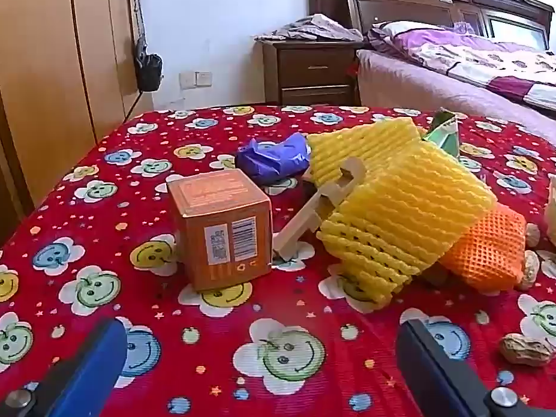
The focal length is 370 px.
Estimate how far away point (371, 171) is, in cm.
21.8
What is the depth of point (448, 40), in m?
1.494
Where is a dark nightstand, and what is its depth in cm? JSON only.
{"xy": [301, 74], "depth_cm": 165.1}
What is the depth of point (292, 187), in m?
0.277
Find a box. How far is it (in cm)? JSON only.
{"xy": [222, 212], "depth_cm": 16.8}
